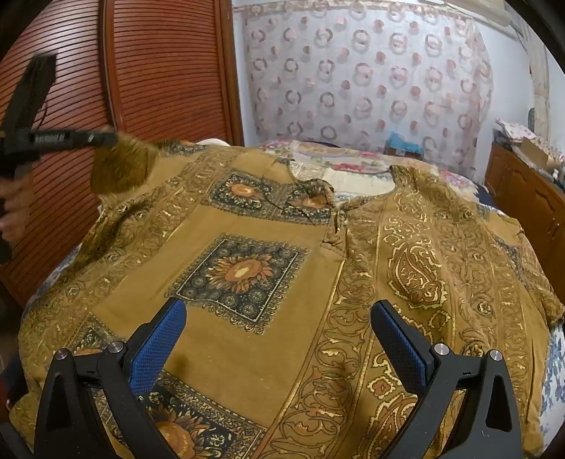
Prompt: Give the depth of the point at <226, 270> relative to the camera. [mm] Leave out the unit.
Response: 189

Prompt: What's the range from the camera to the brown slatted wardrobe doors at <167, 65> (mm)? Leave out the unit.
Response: 696

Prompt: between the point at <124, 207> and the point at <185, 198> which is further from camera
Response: point at <185, 198>

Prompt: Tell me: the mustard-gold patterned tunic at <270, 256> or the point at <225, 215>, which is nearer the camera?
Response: mustard-gold patterned tunic at <270, 256>

